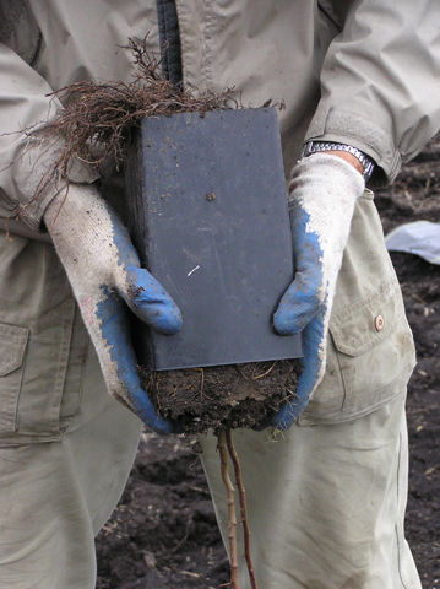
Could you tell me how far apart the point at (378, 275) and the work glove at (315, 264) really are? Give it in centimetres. 15.4 cm
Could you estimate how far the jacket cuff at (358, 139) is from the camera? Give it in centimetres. 83.4 cm
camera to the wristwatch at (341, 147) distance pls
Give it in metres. 0.837 m
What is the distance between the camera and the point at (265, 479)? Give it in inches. 37.4 in
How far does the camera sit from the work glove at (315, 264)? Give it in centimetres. 78.3 cm
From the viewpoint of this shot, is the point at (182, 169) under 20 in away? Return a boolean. false
